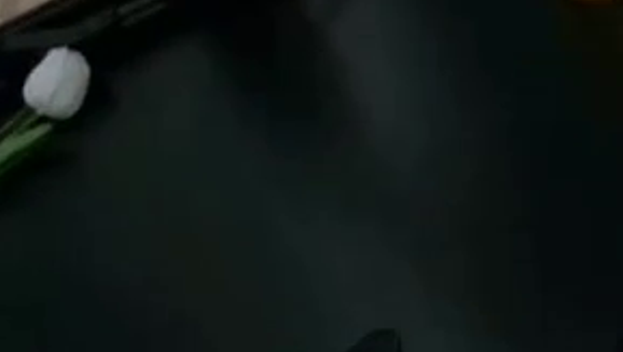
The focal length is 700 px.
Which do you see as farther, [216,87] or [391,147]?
[216,87]

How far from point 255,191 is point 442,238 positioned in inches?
4.82

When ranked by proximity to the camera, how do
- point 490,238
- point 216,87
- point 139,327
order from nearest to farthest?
point 490,238 < point 139,327 < point 216,87

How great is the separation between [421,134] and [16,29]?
35.5cm

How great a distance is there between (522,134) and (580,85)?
0.043m

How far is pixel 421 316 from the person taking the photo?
33.4cm

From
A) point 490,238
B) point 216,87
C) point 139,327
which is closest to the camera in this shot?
point 490,238

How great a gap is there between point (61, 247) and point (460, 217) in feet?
0.827

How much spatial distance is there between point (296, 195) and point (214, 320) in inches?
3.24

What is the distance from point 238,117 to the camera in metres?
0.462

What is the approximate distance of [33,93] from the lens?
515 millimetres

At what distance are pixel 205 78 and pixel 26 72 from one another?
0.136 metres

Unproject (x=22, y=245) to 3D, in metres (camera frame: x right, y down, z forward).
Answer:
(-0.177, 0.045, 0.478)

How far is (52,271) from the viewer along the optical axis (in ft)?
1.491

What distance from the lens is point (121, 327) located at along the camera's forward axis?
1.342ft

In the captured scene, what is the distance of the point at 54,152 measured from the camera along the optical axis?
516 millimetres

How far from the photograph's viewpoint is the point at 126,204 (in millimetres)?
460

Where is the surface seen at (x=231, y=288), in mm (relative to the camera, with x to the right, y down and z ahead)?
(-41, 61, 391)

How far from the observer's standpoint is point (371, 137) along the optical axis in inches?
16.08

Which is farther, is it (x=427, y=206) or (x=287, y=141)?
(x=287, y=141)

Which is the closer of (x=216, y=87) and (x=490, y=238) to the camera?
(x=490, y=238)

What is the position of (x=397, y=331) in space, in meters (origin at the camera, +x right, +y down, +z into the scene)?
(0.042, 0.075, 0.335)

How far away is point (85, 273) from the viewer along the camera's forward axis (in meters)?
0.442
